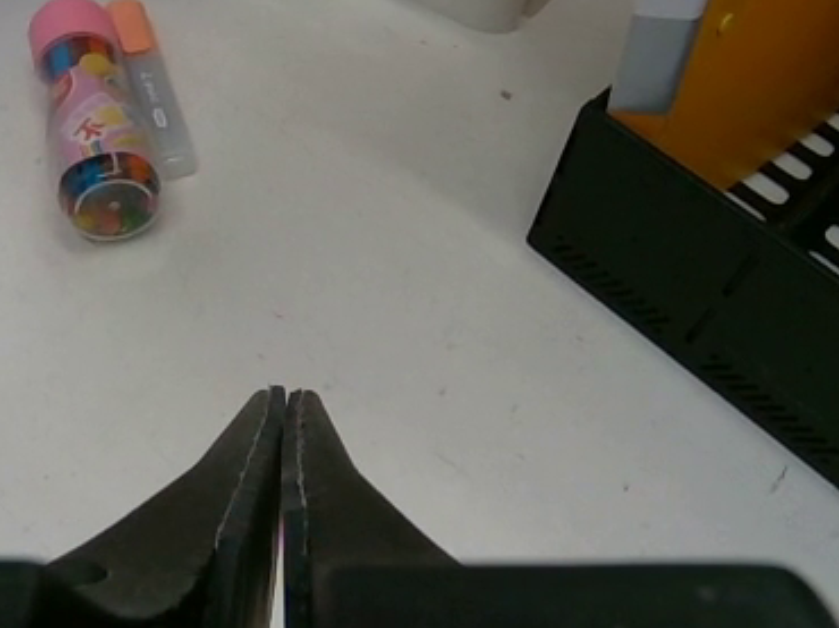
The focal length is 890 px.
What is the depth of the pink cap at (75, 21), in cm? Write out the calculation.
Real span ≈ 3.7 cm
Edges: (29, 34), (106, 13)
Apparent span = sqrt((106 - 29)^2 + (34 - 13)^2) = 80 px
Distance from the camera = focal length * real span / apparent span = 890 * 3.7 / 80 = 41.2 cm
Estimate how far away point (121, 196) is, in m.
0.376
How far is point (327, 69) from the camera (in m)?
0.468
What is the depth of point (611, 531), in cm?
34.2
